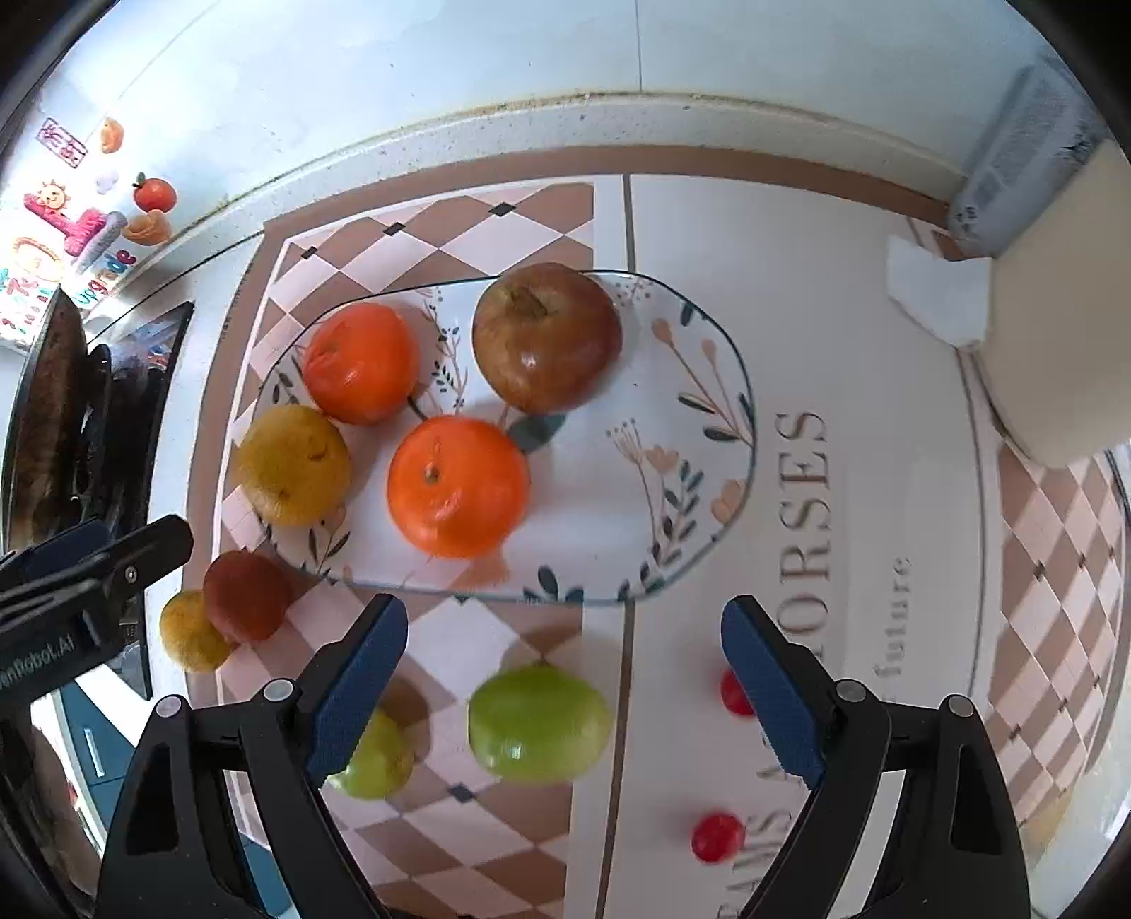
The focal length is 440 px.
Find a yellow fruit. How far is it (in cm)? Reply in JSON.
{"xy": [292, 457], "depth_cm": 17.3}
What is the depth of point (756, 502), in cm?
20.0
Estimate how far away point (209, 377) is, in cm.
27.4
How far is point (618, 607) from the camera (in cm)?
20.1
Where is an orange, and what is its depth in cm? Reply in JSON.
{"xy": [457, 489], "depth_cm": 16.5}
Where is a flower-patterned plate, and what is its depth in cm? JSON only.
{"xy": [642, 476], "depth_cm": 20.2}
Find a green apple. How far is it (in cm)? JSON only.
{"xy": [539, 722], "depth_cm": 15.3}
